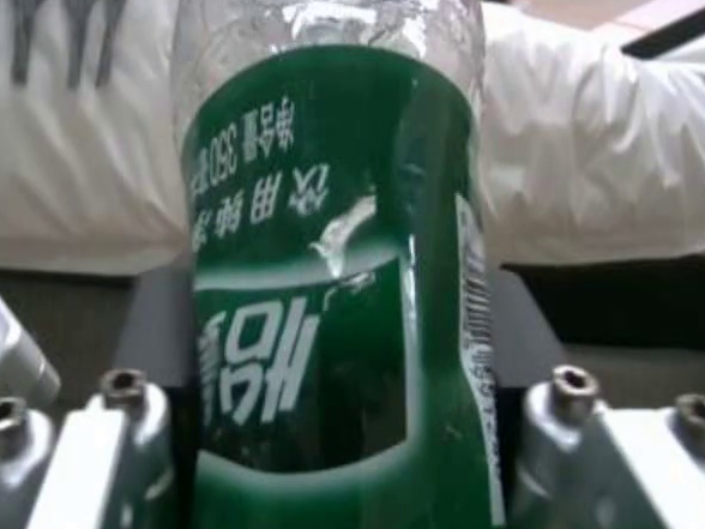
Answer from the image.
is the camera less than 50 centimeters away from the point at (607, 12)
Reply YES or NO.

NO

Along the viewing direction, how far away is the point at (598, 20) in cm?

109.4 centimeters

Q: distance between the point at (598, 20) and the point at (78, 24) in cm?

89.3 centimeters

